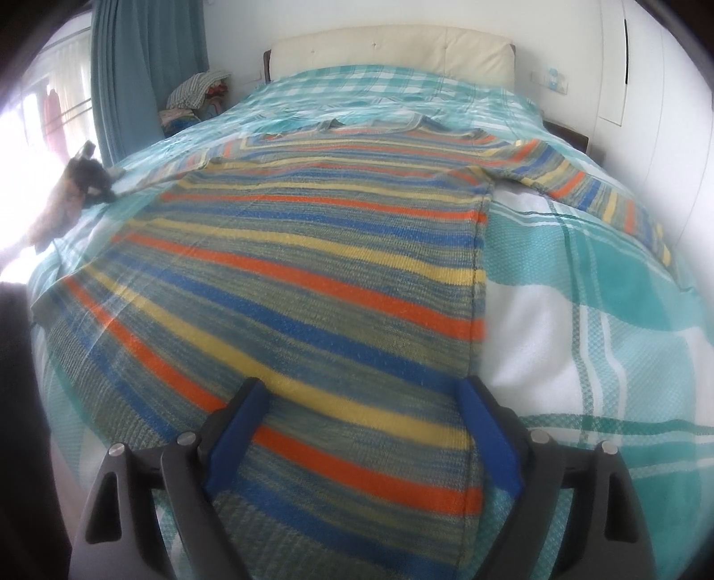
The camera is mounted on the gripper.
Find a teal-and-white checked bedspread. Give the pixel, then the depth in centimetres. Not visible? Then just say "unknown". [580, 335], 10cm
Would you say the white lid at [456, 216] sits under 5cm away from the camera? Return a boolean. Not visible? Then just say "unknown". unknown
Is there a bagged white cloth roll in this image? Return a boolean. False
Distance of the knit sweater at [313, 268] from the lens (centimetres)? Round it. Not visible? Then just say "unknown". 14
